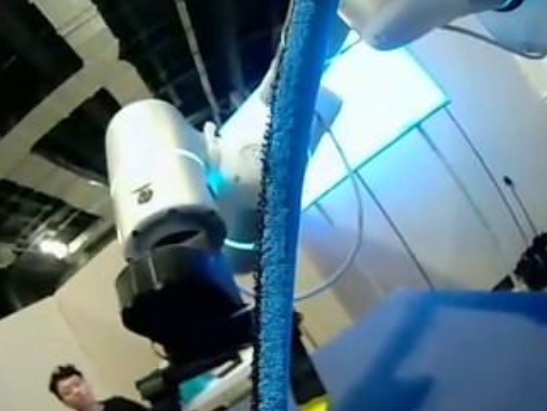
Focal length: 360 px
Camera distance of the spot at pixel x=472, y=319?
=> 1.6 feet
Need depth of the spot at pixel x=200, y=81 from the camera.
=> 16.5 feet
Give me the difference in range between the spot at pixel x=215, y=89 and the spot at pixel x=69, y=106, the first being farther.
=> 4.4 feet
